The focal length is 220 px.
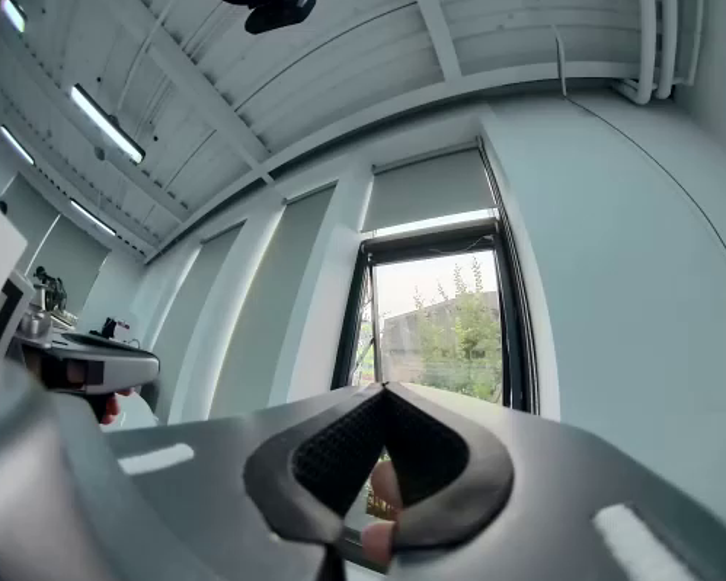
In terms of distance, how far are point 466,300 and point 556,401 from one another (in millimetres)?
681

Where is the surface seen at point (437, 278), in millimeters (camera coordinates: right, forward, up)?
(378, 1083, 57)

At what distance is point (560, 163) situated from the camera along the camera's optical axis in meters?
0.564

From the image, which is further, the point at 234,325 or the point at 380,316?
the point at 234,325

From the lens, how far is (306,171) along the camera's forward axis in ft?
5.144

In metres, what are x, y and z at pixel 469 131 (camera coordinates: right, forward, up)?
(0.631, 1.057, 0.966)

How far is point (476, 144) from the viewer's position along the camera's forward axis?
3.536 ft

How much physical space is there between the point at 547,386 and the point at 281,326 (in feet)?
3.888

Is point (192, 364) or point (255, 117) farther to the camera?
point (255, 117)

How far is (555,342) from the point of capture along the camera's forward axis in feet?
1.284

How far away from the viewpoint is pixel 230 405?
3.649 ft

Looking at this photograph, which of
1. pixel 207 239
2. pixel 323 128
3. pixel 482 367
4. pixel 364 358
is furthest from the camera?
pixel 207 239

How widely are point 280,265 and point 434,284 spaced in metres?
1.011

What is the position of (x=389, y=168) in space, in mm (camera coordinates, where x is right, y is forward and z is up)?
(168, 1371, 836)

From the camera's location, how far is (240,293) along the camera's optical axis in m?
1.491

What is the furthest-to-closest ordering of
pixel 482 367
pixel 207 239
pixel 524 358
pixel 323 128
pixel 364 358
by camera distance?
pixel 207 239 > pixel 323 128 > pixel 364 358 > pixel 482 367 > pixel 524 358

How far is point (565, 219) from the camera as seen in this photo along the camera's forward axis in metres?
0.487

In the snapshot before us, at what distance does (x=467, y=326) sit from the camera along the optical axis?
98.7cm

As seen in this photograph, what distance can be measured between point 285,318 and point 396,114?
1.517 m

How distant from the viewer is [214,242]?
2.505 metres

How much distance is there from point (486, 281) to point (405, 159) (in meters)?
0.966

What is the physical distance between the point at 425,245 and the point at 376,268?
1.082 ft
